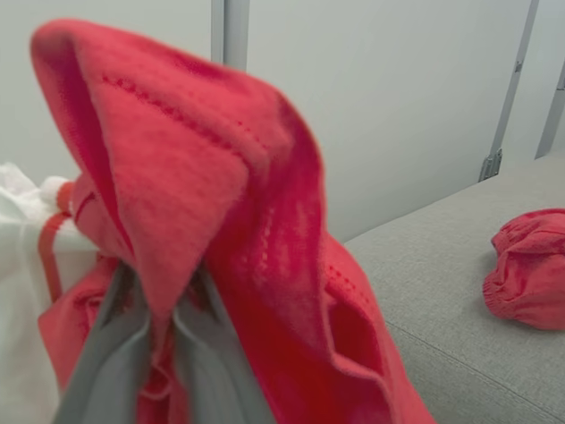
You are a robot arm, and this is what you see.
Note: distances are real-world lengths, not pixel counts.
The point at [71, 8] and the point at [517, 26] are 132.5 cm apart.
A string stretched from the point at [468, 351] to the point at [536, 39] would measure 128.7 cm.
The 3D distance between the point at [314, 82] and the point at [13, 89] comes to 56.1 cm.
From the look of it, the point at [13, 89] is 47.3 cm from the camera.
